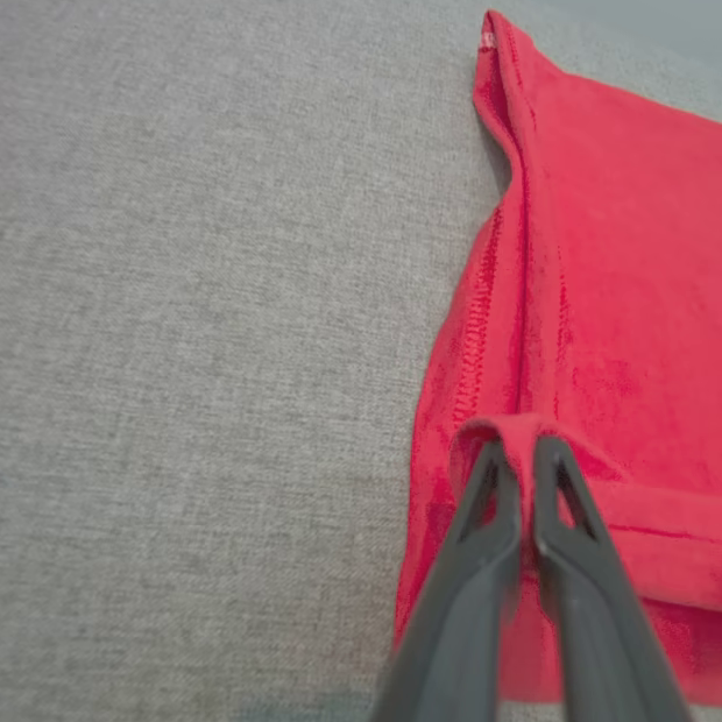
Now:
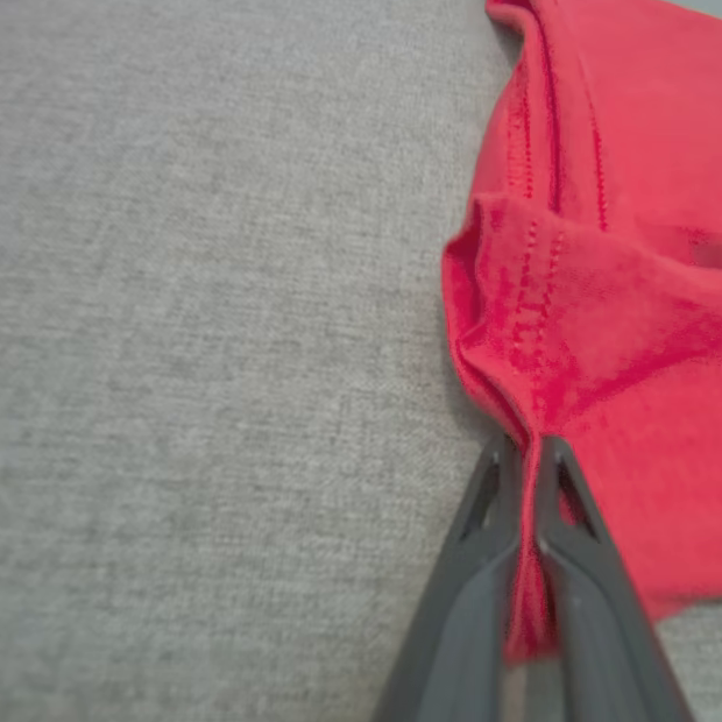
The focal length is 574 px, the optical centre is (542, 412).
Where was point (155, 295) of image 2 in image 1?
[172, 489]
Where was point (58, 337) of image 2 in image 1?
[96, 534]
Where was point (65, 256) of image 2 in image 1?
[93, 450]
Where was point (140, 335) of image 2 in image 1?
[162, 531]
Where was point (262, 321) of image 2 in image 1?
[260, 513]
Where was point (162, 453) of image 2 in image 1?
[187, 641]
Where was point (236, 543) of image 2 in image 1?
[246, 714]
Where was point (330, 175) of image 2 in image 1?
[315, 347]
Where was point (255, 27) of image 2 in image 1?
[246, 150]
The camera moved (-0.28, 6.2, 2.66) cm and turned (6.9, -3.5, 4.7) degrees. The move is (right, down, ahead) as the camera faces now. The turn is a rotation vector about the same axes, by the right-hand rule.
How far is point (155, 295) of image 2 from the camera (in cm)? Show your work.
Match in image 1: (172, 489)
Lens distortion: too large to triangulate
Estimated depth ≈ 10.5 cm
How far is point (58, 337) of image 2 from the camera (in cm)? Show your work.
Match in image 1: (96, 534)
Lens distortion: too large to triangulate
Estimated depth ≈ 9.6 cm
